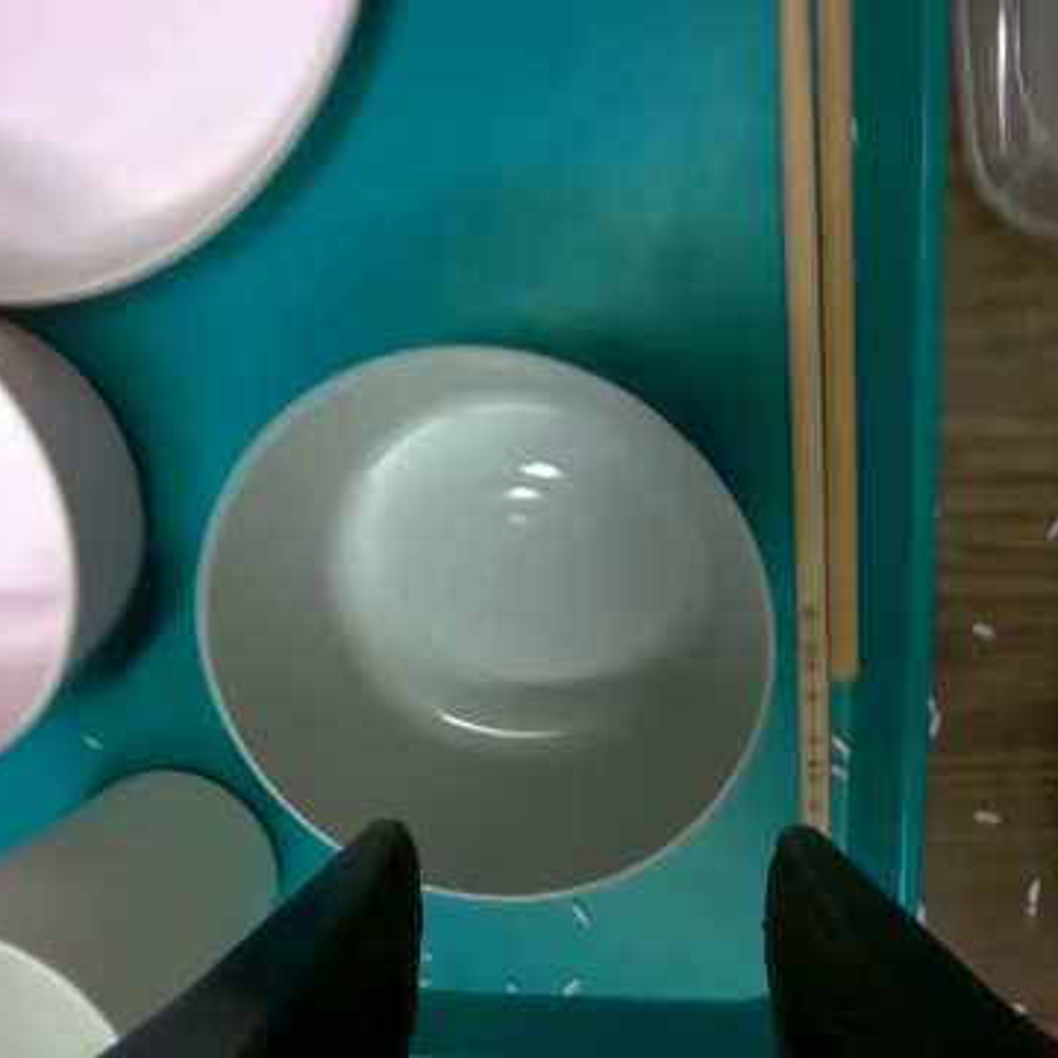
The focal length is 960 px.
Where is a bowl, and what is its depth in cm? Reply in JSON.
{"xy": [489, 603], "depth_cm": 24.0}
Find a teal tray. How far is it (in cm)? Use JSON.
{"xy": [521, 201], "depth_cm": 21.9}
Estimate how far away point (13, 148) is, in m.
0.23
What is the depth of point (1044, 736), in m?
0.24
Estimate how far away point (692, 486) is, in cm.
21.1
